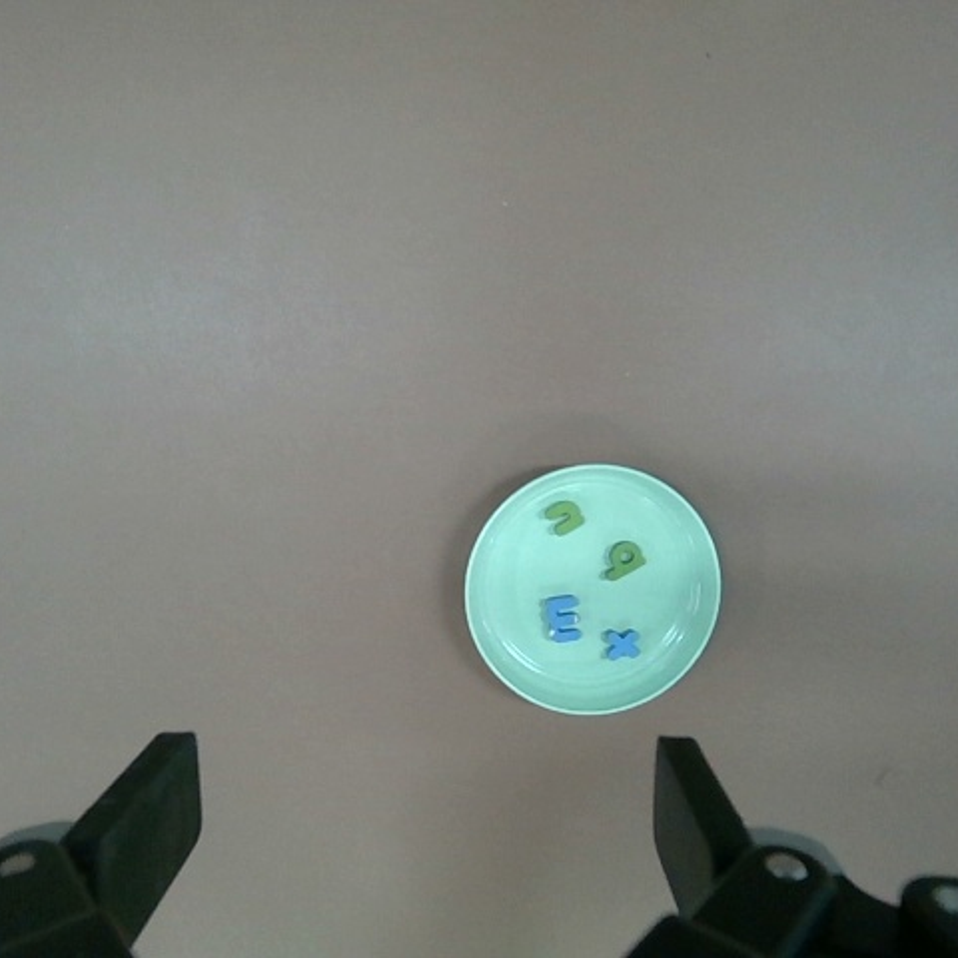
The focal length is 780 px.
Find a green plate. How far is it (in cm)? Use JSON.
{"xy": [595, 577], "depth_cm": 62.0}
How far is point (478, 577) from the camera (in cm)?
60.6
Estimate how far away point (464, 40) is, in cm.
56.8
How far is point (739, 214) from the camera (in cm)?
59.3
